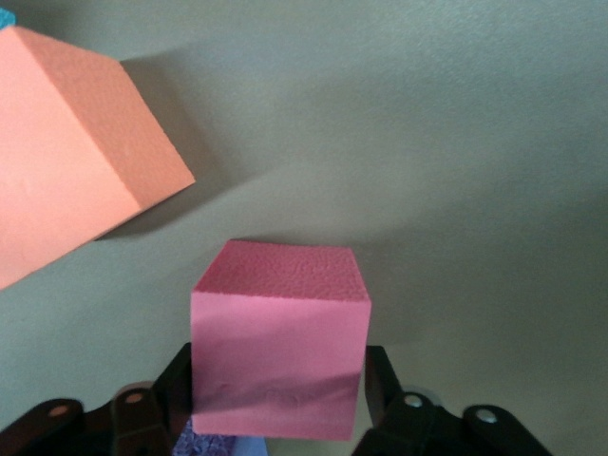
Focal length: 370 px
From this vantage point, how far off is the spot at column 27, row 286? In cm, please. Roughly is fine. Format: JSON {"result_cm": 18}
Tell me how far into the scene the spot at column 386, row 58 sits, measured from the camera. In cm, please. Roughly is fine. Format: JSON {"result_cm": 15}
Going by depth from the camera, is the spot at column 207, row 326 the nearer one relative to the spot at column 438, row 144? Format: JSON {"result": true}
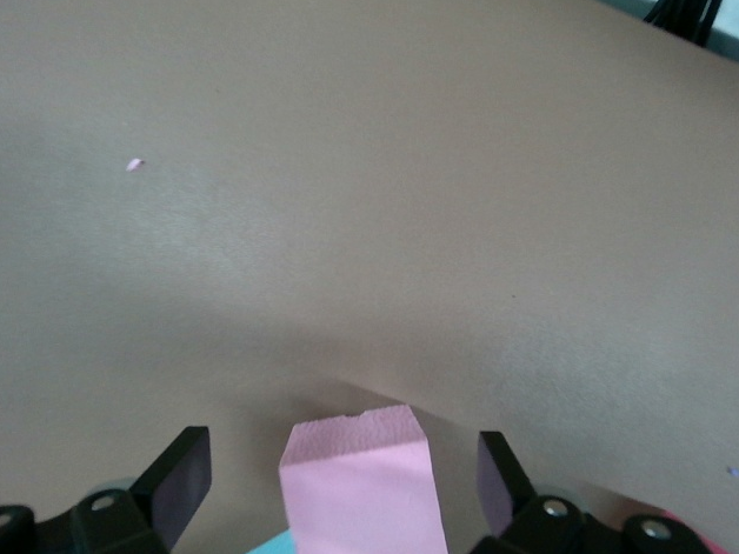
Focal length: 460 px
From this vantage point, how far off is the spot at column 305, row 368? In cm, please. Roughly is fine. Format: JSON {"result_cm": 24}
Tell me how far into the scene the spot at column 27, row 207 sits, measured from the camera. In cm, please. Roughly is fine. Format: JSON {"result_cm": 23}
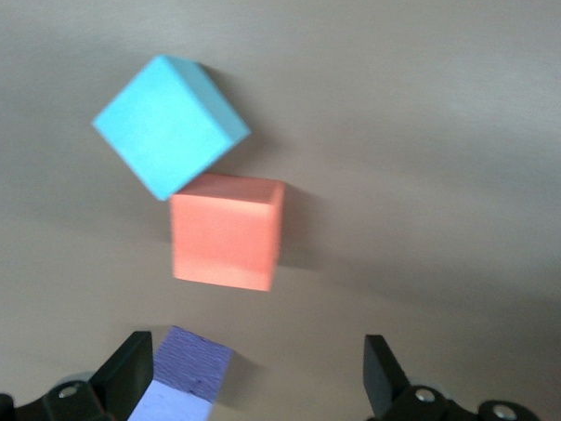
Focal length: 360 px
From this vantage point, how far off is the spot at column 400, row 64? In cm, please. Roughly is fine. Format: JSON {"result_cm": 23}
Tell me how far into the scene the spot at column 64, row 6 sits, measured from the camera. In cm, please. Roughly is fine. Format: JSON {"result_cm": 25}
